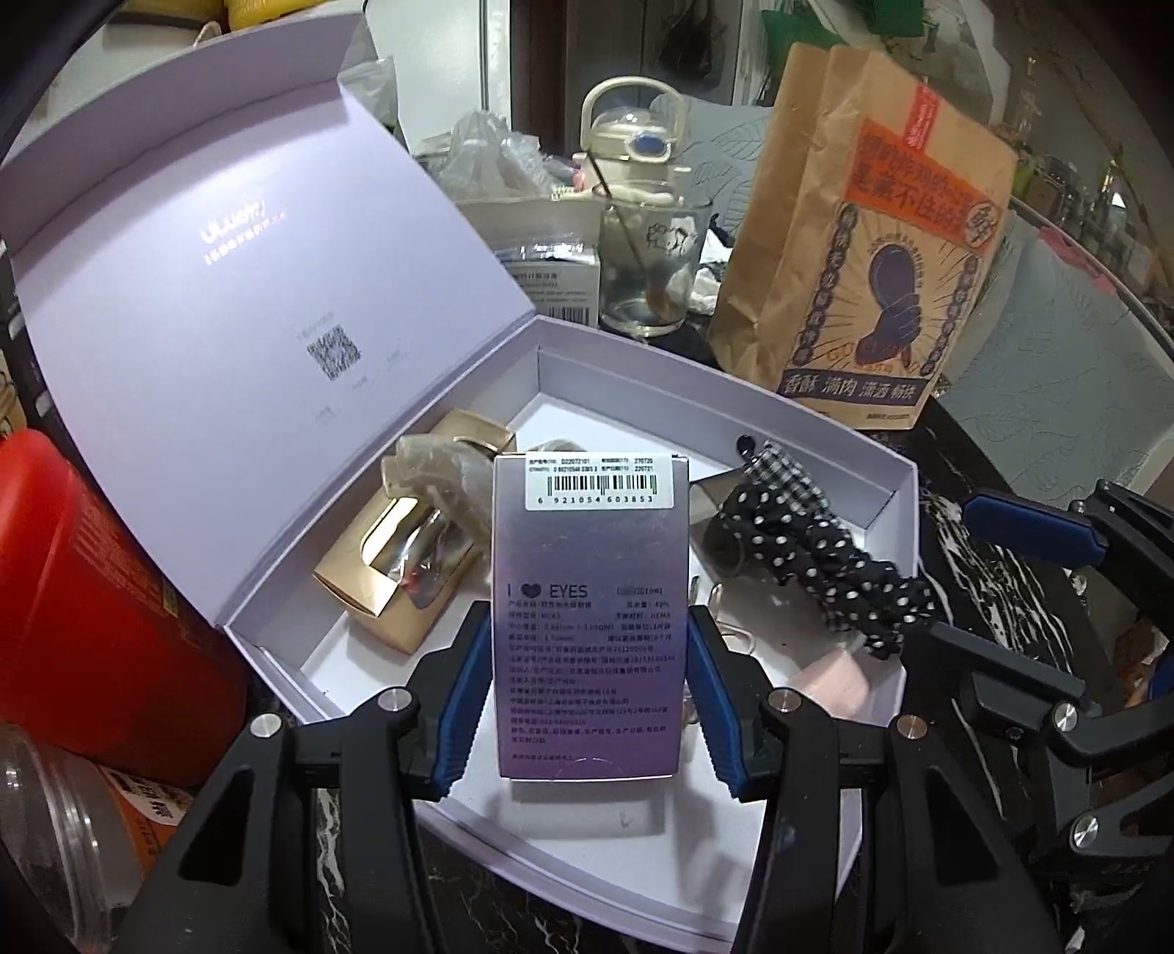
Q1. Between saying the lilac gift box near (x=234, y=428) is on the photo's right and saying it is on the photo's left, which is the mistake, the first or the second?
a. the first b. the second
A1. a

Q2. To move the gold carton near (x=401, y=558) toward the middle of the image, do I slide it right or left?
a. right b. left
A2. a

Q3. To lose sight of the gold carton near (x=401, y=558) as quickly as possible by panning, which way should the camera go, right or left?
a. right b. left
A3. a

